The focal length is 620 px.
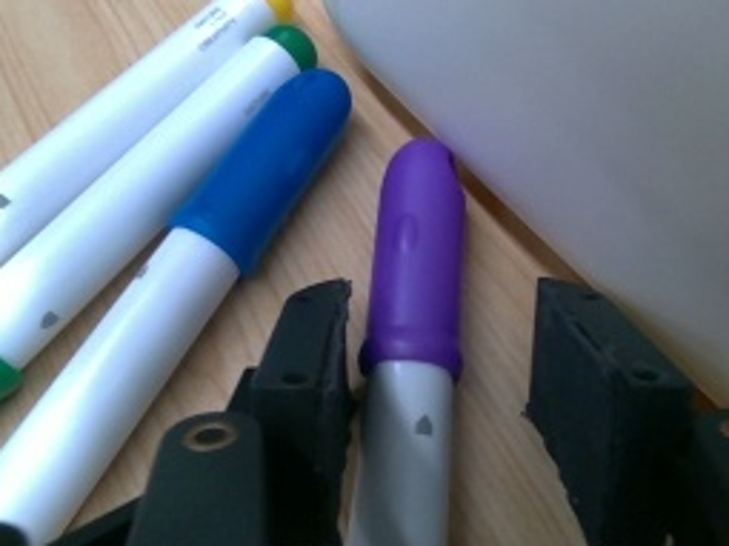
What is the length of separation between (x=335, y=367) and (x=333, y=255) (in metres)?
0.05

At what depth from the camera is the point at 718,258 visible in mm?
78

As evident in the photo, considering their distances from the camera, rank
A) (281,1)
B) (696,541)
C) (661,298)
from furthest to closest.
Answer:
(281,1) > (661,298) > (696,541)

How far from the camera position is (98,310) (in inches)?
4.60

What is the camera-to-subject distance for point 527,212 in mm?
111

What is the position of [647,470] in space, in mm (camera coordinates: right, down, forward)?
(30, 21, 65)

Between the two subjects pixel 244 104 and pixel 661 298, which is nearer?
pixel 661 298

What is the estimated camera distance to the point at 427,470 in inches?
3.55

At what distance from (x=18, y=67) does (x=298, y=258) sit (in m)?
0.09

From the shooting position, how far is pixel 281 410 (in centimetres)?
6.9

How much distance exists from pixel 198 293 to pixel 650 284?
0.07 m

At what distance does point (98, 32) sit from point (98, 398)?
0.10 m

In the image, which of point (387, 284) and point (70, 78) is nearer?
point (387, 284)

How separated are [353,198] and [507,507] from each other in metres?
0.07

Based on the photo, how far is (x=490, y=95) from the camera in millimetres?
101

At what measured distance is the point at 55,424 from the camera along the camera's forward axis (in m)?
0.10

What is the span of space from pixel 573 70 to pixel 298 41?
7.2 centimetres

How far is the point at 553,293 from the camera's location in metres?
0.09

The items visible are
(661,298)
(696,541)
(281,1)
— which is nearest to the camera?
(696,541)

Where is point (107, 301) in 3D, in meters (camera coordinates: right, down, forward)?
(-0.048, 0.005, 0.117)

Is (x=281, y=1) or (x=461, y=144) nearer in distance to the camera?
(x=461, y=144)

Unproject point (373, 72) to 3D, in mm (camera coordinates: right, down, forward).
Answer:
(2, -43, 134)

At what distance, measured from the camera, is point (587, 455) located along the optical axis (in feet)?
0.23
